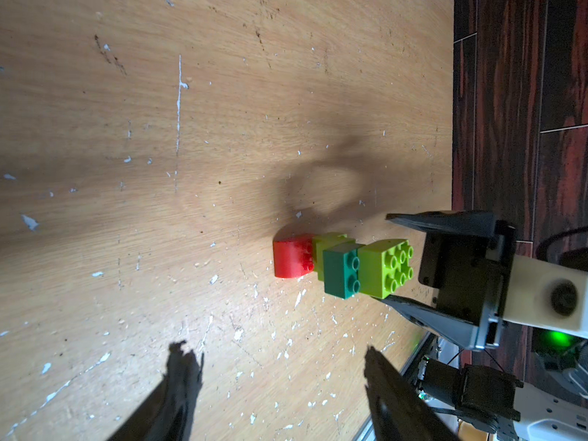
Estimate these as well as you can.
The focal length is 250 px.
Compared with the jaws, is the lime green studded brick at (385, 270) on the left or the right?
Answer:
right
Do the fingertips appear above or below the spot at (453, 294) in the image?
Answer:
below
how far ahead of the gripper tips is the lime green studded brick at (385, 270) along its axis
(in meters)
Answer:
0.09
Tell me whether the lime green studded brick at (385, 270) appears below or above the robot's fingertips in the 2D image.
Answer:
above
